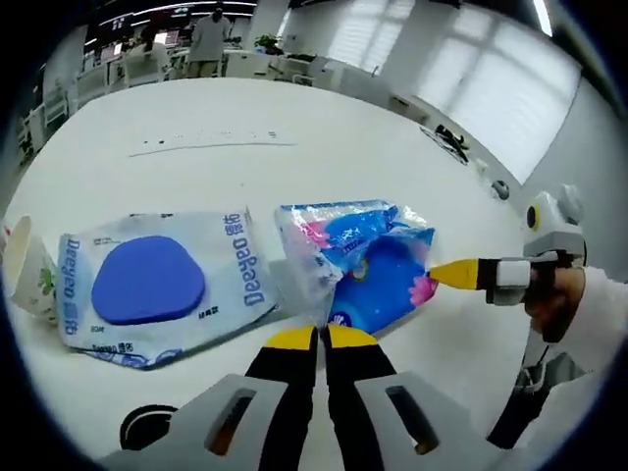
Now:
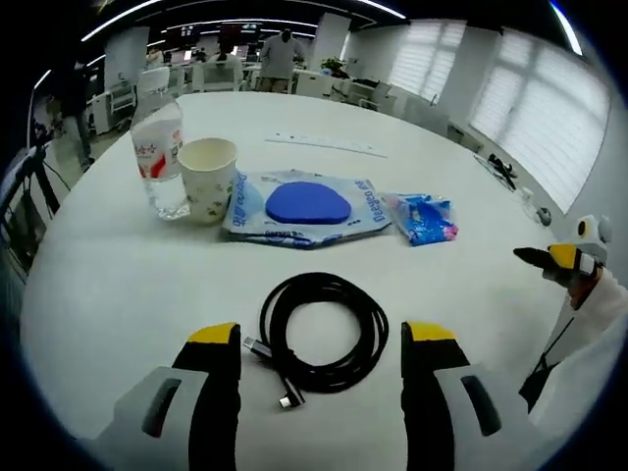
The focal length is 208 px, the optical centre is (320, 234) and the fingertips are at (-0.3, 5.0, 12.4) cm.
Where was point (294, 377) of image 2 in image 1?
out of view
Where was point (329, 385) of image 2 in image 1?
out of view
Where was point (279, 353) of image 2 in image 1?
out of view
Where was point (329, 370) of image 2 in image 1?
out of view
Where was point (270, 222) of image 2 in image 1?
[97, 327]
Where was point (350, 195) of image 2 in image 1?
[209, 252]
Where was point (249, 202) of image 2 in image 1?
[81, 290]
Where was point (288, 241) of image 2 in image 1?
[118, 361]
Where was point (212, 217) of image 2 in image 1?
[52, 321]
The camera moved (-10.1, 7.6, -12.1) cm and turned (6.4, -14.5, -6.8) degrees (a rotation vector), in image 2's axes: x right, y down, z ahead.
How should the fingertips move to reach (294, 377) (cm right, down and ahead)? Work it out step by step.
In image 1: out of view, so can't triangulate
Depth by eye ≈ 13.2 cm
Right of the camera ≈ -1.9 cm
Down from the camera ≈ 11.0 cm
From the fingertips = (right, down, depth) − fingertips = (-1.9, 11.0, 13.2) − (-0.3, 5.0, 12.4) = (-1.6, 6.0, 0.8) cm
Between the fingers? no
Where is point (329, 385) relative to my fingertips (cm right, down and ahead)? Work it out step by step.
In image 1: out of view, so can't triangulate
Depth by eye ≈ 13.6 cm
Right of the camera ≈ 0.7 cm
Down from the camera ≈ 12.2 cm
From the fingertips = (right, down, depth) − fingertips = (0.7, 12.2, 13.6) − (-0.3, 5.0, 12.4) = (1.0, 7.2, 1.2) cm
Between the fingers? no
